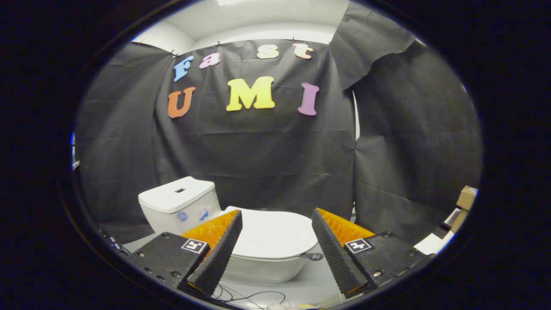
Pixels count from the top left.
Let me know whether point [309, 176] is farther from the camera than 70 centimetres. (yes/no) yes
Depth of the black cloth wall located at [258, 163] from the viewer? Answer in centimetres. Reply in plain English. The black cloth wall located at [258, 163] sits about 110.2 centimetres away.
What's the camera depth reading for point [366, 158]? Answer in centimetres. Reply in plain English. Estimated at 85.9 centimetres.
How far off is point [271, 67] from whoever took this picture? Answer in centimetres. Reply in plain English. I'd say 94.6 centimetres.
